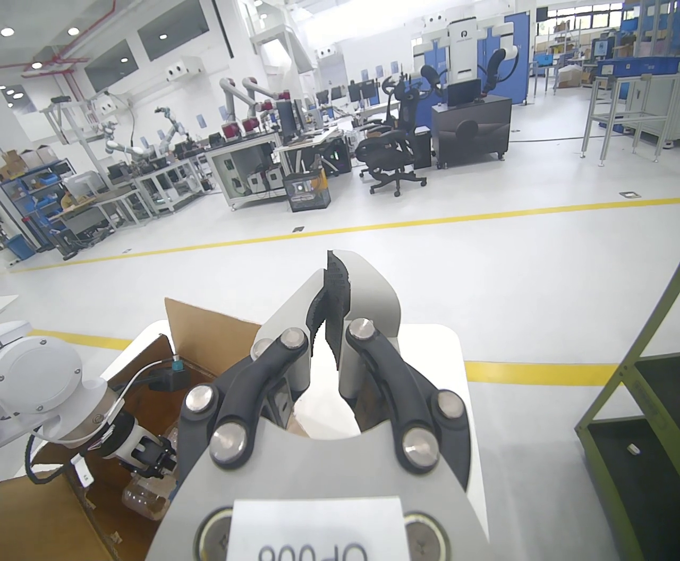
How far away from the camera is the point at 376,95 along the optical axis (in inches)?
175.38

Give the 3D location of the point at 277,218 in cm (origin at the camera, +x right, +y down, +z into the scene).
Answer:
(-67.8, -63.0, 307.0)

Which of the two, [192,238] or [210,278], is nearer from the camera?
[210,278]

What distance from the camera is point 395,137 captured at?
8.755 feet

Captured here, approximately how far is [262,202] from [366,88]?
9.230ft

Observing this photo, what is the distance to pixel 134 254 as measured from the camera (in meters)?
3.197

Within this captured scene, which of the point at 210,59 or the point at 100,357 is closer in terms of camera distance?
the point at 100,357

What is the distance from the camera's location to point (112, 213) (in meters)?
4.341

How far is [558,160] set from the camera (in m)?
2.624

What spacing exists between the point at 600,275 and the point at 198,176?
5.900 meters

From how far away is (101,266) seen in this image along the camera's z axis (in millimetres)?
3121

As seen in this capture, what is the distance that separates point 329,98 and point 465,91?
3.230 meters

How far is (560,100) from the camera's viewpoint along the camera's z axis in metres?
4.619

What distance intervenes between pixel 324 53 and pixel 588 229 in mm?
6262

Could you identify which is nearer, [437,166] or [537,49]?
[437,166]

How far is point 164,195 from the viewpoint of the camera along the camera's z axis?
14.074 ft

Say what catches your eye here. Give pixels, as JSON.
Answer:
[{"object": "box", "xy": [212, 328]}, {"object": "green rack", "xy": [632, 414]}]

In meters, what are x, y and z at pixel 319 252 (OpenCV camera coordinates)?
(-0.129, -0.158, 2.208)
